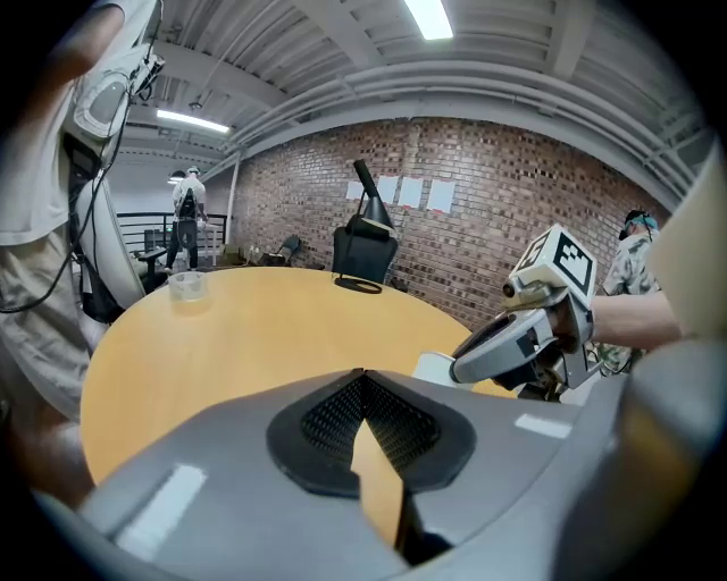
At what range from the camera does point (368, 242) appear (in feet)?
4.377

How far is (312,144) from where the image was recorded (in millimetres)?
2014

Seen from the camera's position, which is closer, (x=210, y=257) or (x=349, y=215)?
(x=349, y=215)

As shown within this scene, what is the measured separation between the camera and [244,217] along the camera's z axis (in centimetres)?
310.3

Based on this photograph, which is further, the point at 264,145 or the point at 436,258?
the point at 264,145

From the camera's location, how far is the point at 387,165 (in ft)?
5.189

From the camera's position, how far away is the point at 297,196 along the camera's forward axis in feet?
7.462

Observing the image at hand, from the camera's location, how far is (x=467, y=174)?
4.079 feet

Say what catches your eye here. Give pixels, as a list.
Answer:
- cup [436, 364]

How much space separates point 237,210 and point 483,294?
4.793 meters

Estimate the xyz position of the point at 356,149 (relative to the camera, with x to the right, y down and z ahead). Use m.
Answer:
(-0.089, -1.682, 1.722)

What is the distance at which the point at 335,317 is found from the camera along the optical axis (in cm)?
46.6

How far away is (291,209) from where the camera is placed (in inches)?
93.27

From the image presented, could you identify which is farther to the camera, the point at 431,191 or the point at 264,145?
the point at 264,145

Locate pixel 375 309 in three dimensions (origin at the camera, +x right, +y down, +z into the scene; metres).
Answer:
(0.040, 0.069, 0.574)

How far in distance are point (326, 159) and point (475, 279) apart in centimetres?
229.4

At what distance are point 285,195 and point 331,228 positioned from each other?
3.809 ft

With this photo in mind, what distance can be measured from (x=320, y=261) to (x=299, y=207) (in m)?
0.918
